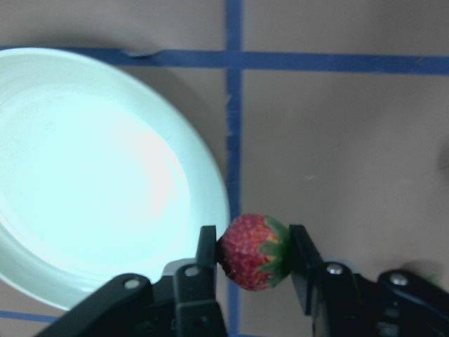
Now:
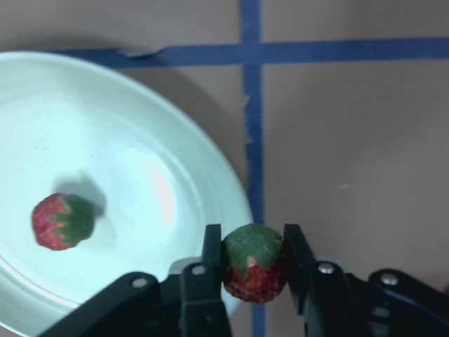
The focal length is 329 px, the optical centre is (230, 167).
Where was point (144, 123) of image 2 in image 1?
[140, 114]
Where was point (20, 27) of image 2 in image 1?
[39, 26]
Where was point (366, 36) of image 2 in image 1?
[329, 50]
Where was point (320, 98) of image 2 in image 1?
[291, 101]
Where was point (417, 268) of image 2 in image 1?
[372, 253]
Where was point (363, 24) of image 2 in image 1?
[327, 40]
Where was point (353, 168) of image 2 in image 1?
[318, 162]
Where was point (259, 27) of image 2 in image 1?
[241, 38]
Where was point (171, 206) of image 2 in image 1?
[160, 187]
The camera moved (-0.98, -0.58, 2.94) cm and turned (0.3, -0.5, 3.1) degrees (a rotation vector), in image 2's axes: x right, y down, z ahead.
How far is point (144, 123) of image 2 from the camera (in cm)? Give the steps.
Same point in image 1: (140, 114)
Lens distortion: small
Corrected for the turn = (140, 114) rotated by (-0.3, 0.5, -3.1) degrees = (140, 121)
Shift in x = 140 - 144 = -4 px, too small to triangulate
Depth by eye ≈ 16.1 cm
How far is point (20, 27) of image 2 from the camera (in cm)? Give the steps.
Same point in image 1: (39, 26)
Lens distortion: small
Corrected for the turn = (39, 26) rotated by (-0.3, 0.5, -3.1) degrees = (36, 39)
Shift in x = 36 - 20 = 16 px
Pixels from centre = 36 - 230 = -194 px
Depth = (focal length * move right - pixels from centre * move ahead) / shift = (329 * (-0.98) - (-194) * 2.94) / 16 = (-322.42 - (-570.36)) / 16 = 247.94 / 16 = 15.5 cm
